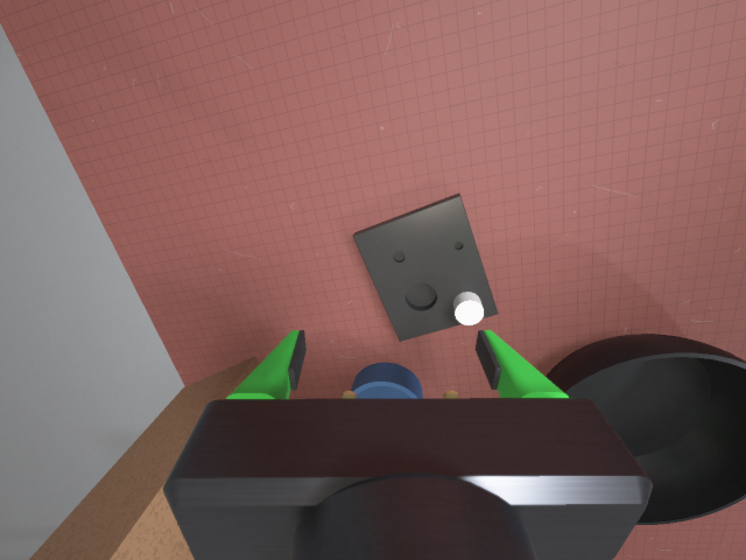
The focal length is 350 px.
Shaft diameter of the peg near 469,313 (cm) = 1.8
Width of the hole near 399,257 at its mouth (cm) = 0.8
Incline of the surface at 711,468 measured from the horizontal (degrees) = 72
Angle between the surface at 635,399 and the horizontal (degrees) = 0
